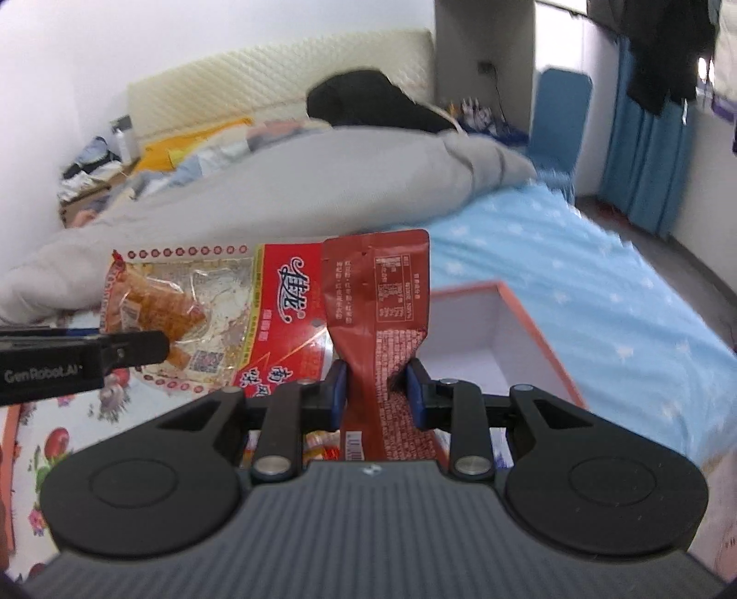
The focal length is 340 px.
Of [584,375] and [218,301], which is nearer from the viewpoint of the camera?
[218,301]

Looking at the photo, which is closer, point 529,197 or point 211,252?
point 211,252

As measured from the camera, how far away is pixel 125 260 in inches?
7.07

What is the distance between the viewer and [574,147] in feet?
4.420

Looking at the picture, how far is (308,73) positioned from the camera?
159.8cm

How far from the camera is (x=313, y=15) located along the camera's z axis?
4.759 ft

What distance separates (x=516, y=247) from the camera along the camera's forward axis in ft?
2.128

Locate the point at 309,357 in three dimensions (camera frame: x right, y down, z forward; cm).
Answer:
(-3.4, 3.8, 17.2)

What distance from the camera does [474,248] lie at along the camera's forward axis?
0.638 meters

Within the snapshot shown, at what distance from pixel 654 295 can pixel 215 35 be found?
87.17 inches

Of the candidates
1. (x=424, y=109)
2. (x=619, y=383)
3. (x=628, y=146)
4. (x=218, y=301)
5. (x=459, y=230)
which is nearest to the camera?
(x=218, y=301)

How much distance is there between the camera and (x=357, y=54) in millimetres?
1585

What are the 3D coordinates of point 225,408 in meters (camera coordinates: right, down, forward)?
(-0.037, 0.031, 0.075)

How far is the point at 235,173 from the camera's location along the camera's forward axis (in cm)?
83.6

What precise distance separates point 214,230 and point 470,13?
1.954 meters

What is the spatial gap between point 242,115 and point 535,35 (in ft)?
5.376

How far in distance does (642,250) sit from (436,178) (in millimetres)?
1662

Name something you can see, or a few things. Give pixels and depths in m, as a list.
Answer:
- blue sheet [599, 277]: 0.558 m
- dark red sachet [376, 295]: 0.151 m
- open box [520, 345]: 0.356 m
